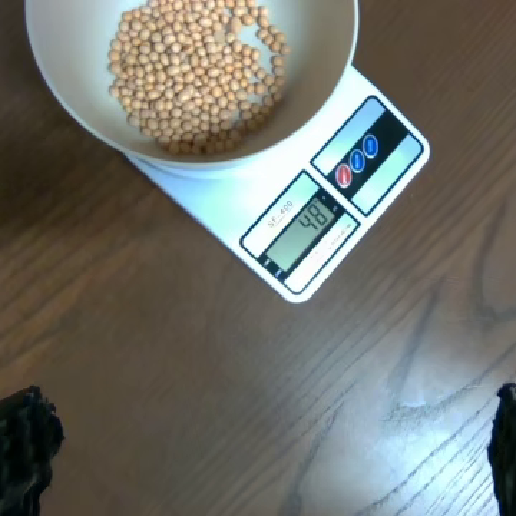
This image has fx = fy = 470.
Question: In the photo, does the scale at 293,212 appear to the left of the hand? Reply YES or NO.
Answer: NO

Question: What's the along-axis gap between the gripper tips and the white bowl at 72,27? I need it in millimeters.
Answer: 212

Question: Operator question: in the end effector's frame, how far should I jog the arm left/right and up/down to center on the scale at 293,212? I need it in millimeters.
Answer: right: 10 / down: 38

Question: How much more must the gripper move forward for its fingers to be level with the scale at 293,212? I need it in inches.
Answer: 8.9

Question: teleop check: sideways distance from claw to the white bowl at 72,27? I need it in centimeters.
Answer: left: 11.3

